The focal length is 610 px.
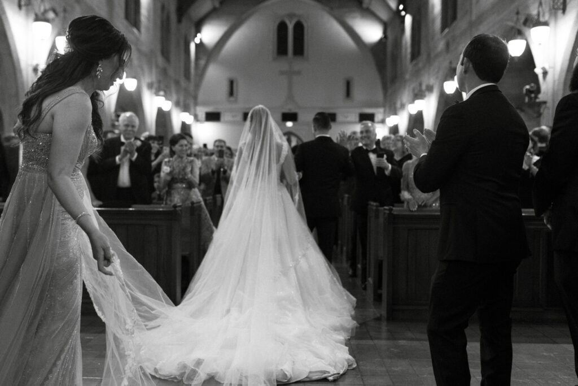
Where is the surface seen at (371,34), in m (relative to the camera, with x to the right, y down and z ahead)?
(3.61, -6.90, 26.78)

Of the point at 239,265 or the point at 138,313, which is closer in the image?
the point at 138,313

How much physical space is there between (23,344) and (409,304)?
4028 mm

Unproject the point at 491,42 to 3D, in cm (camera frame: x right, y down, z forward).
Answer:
(87, -64, 263)

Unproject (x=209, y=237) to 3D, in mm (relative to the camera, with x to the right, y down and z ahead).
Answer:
(-861, 475, 6617)

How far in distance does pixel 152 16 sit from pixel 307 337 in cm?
1612

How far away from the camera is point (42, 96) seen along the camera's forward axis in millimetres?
2115

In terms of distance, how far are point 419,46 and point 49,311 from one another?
1908 centimetres

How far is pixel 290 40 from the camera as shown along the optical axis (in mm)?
26875

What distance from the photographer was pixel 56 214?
217cm

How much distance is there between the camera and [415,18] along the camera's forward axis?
20469 millimetres

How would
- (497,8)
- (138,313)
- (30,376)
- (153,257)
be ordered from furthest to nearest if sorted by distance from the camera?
(497,8) > (153,257) > (138,313) > (30,376)

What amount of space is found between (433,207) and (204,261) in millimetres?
2452

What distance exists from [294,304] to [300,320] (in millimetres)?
144

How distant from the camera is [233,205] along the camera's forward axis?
488 centimetres

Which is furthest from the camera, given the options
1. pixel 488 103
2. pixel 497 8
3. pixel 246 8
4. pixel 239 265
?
pixel 246 8

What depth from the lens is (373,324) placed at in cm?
530

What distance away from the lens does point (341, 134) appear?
6.96 meters

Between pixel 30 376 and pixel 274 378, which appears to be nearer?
pixel 30 376

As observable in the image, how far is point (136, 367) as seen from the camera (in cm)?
256

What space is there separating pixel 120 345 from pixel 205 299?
1.95 metres

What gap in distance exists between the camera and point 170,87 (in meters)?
20.9

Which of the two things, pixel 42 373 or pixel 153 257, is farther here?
pixel 153 257
